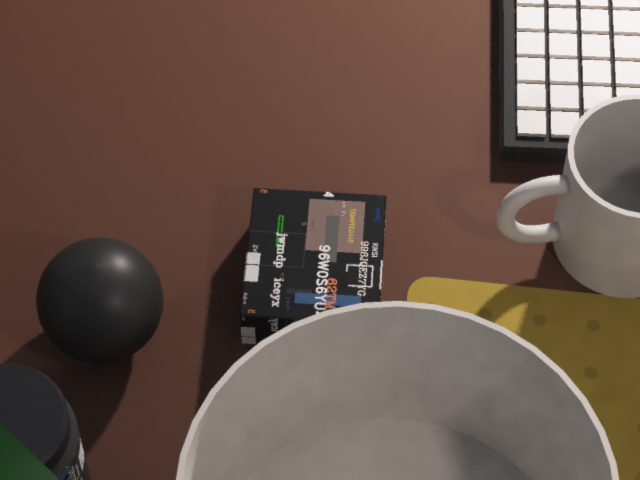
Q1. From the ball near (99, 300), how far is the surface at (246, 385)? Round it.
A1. about 11 centimetres

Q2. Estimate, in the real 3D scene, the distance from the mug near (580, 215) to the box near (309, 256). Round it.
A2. about 15 centimetres

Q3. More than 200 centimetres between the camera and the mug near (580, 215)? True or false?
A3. false

